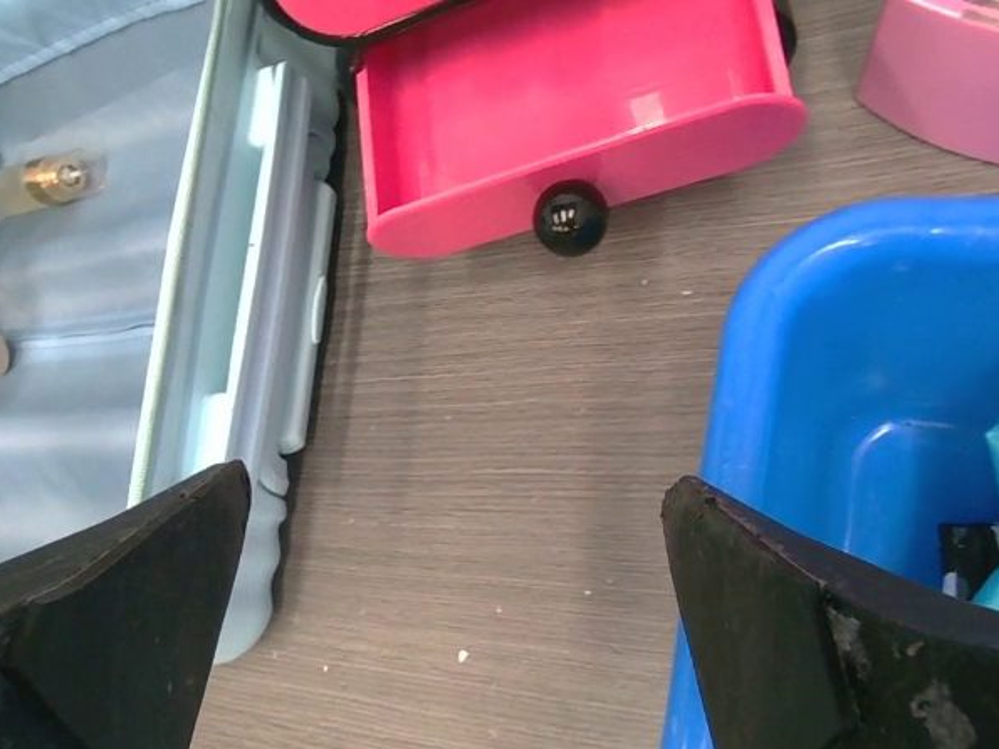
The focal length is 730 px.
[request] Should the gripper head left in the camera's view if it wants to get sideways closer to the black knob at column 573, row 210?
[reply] No.
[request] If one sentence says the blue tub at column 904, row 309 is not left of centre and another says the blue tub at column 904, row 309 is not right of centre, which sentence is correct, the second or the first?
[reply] The first.
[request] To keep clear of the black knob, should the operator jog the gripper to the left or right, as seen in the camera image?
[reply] Left.
